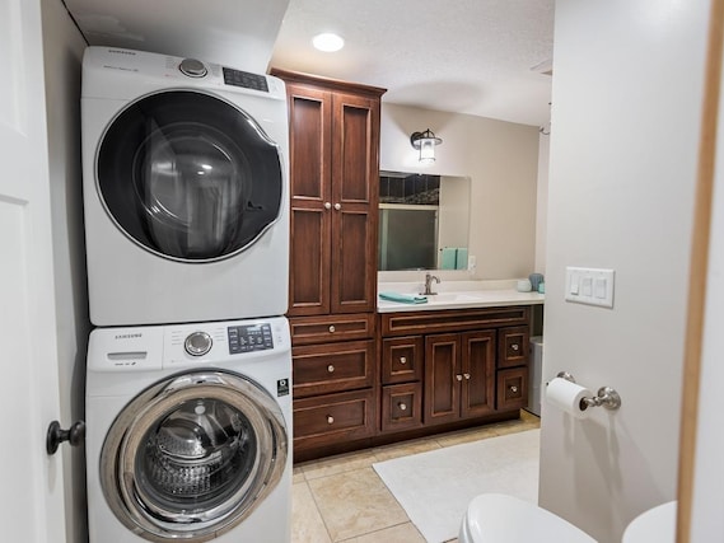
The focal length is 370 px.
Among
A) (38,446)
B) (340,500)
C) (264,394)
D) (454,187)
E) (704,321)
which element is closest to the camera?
(704,321)

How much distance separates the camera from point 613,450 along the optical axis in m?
1.19

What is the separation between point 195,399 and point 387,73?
7.24ft

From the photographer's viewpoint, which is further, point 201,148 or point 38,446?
point 201,148

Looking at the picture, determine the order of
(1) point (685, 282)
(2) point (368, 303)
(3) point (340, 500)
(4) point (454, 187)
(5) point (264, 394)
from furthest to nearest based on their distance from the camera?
(4) point (454, 187) → (2) point (368, 303) → (3) point (340, 500) → (5) point (264, 394) → (1) point (685, 282)

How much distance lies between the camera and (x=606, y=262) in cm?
120

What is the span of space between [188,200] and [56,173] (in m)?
0.38

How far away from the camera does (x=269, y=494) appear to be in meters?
1.31

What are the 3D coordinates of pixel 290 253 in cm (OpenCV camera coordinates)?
(-41, -10, 212)

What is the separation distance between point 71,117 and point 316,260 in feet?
4.19

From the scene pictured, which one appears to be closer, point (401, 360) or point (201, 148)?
point (201, 148)

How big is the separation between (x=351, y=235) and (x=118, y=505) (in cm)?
164

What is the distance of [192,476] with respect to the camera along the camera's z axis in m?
1.33

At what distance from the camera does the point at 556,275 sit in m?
1.37

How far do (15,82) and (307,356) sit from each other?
5.79 feet

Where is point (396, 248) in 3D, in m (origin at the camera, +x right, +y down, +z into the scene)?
(0.27, -0.18, 3.00)

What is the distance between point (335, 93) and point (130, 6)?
1.19 meters

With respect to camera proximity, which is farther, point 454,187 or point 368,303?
point 454,187

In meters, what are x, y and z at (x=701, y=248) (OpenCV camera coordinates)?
(0.25, -0.02, 0.29)

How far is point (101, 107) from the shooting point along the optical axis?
46.0 inches

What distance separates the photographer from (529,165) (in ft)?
11.6

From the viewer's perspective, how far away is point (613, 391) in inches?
46.8

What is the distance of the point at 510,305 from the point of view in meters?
2.77
